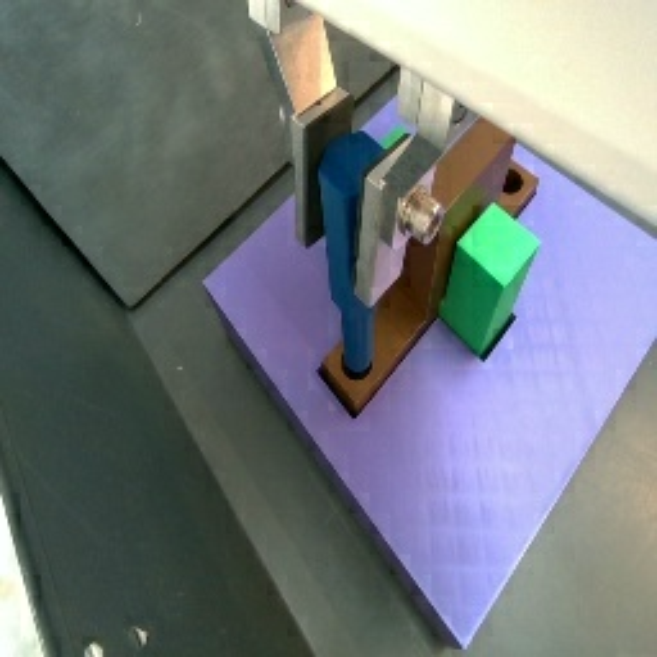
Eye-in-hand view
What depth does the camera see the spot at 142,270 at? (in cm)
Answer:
It's about 34.8 cm away.
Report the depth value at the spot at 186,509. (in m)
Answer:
Its depth is about 0.234 m.
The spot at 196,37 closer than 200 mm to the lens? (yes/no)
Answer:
no
